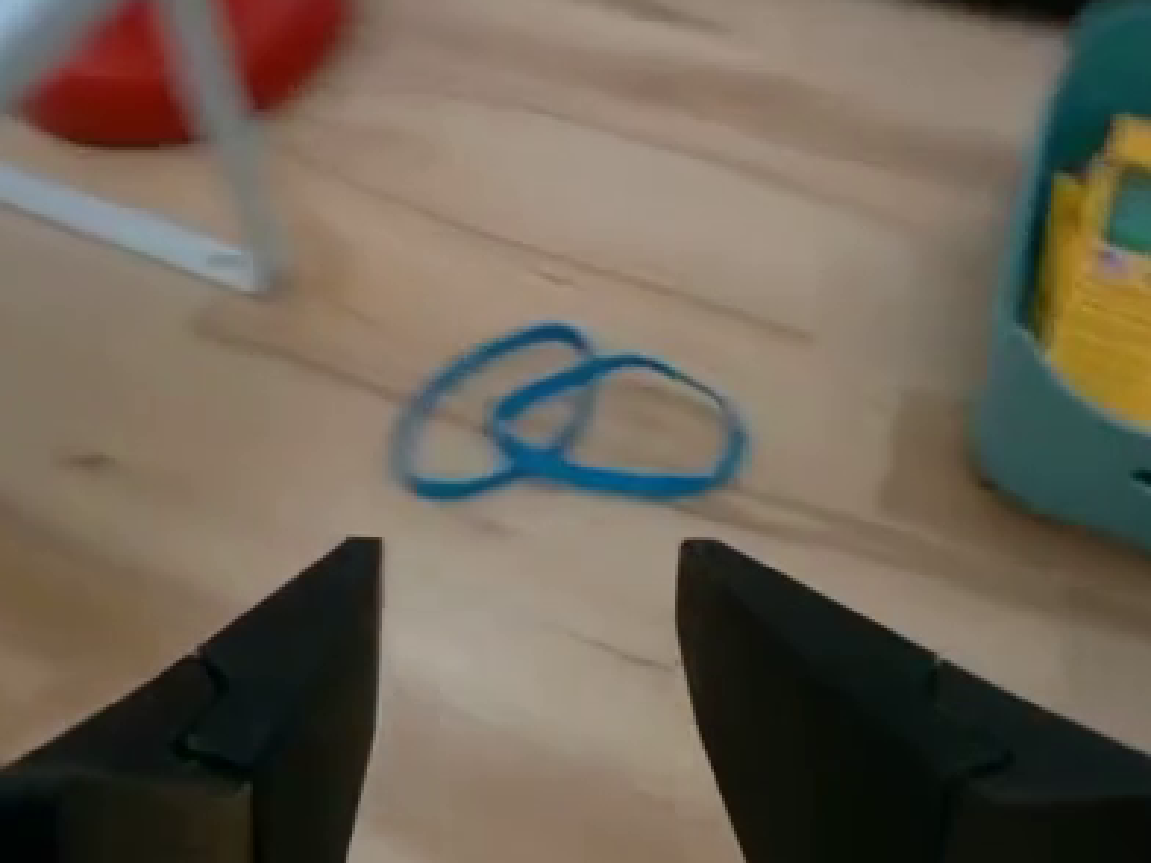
How long do you think the thin blue loop clip seen at (x=535, y=462) is?
Answer: 3.9 inches.
Who's farther from the camera here, the thin blue loop clip seen at (x=535, y=462) or the teal tray?
Answer: The thin blue loop clip.
